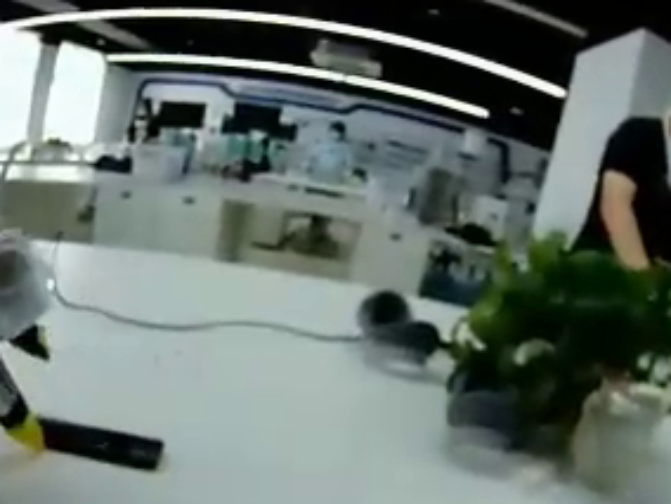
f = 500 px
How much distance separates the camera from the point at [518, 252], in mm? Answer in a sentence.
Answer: From the viewpoint of this photo, the point at [518, 252] is 660 mm away.
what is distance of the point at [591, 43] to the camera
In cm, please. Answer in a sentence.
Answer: Seen from the camera, the point at [591, 43] lies at a depth of 316.8 cm.
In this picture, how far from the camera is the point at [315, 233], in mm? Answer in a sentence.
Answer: The point at [315, 233] has a depth from the camera of 3921 mm.
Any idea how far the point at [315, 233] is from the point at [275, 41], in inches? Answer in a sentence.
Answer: The segment joining the point at [315, 233] and the point at [275, 41] has a length of 103.8 in.
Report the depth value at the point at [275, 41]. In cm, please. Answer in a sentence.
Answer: Relative to the camera, the point at [275, 41] sits at a depth of 521.2 cm.
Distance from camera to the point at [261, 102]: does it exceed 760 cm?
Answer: no
